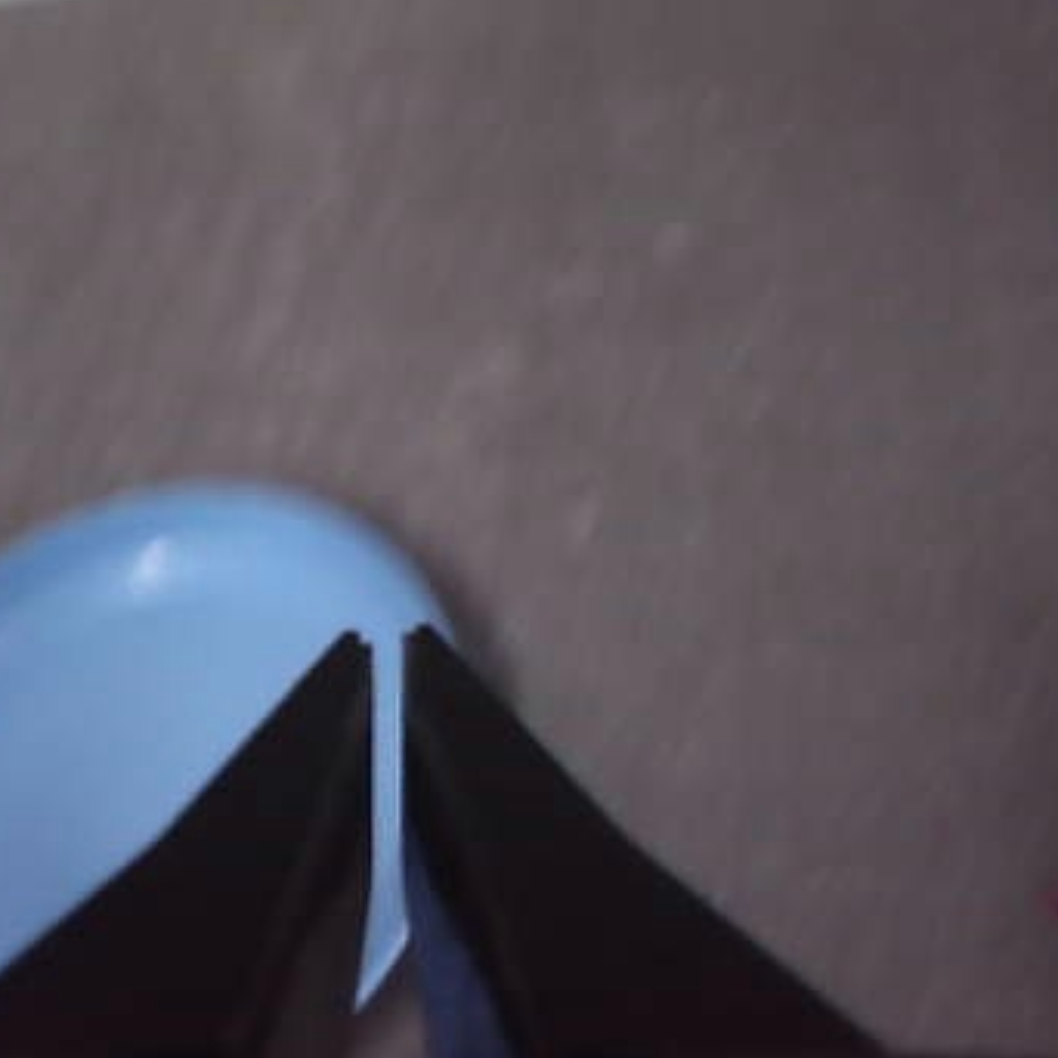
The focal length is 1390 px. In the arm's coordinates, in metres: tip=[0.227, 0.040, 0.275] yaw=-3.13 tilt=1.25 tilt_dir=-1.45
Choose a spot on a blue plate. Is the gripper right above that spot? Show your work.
Blue plate: at (35, 731)
Going straight down, the gripper lands: below the picture
Offset right in the picture ~ -0.182 m
Offset up in the picture ~ 0.174 m
Picture right, in the arm's axes = (cos(yaw), sin(yaw)) = (cos(-3.13), sin(-3.13)) = (-1.000, -0.012)
Picture up, in the arm's axes = (-sin(yaw), cos(yaw)) = (0.012, -1.000)
Move = offset right * picture right + offset up * picture up = -0.182 * (-1.000, -0.012) + 0.174 * (0.012, -1.000) = (0.184, -0.172) m
Goal = tip + move = (0.227, 0.040) + (0.184, -0.172) = (0.411, -0.132) m
Length of the move = sqrt(0.184**2 + (-0.172)**2) = 0.252 m
Lined up (within 0.02 m)? 0.252 >= 0.02, so no
